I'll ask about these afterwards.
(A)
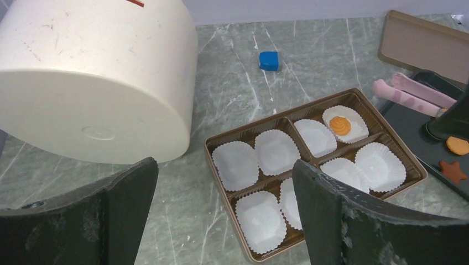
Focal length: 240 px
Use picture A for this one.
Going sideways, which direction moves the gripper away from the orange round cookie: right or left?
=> Left.
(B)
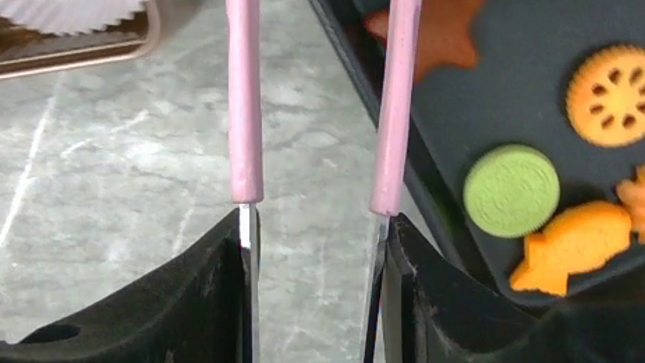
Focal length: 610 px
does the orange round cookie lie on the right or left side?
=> Right.
